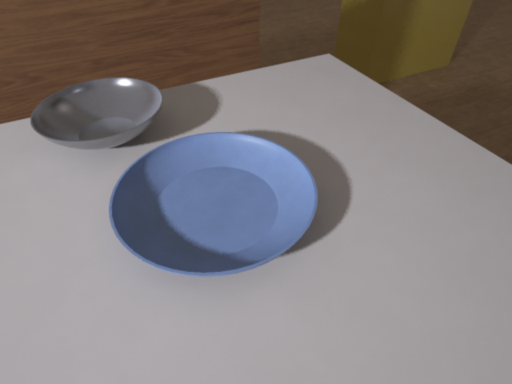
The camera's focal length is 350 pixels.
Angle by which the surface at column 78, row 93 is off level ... 54°
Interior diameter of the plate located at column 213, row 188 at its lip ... 6.4 inches
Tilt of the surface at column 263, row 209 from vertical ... 90°
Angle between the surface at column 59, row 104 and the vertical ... 39°
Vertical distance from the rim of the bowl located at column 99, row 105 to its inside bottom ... 1.3 inches
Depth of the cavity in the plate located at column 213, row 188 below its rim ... 0.8 inches
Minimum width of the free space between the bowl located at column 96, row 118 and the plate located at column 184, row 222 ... 1.0 inches
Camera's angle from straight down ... 47°
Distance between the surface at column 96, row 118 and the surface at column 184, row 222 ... 8.1 inches
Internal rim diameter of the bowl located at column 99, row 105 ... 5.1 inches
